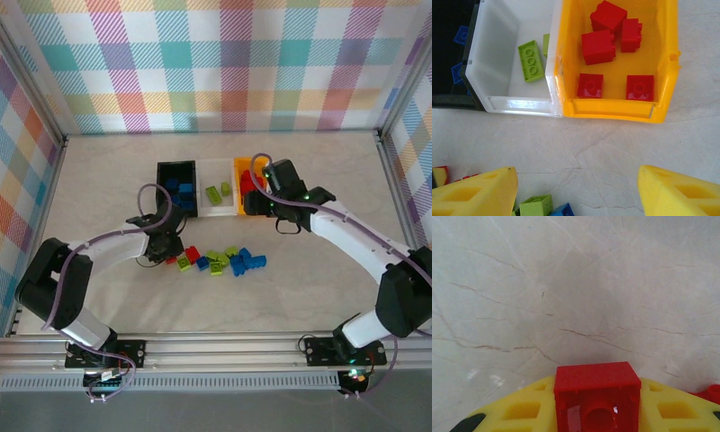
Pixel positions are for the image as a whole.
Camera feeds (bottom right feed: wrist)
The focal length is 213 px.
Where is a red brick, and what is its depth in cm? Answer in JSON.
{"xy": [597, 395], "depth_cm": 7.2}
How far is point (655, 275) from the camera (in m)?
0.10
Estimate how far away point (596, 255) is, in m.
0.10
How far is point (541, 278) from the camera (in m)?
0.10
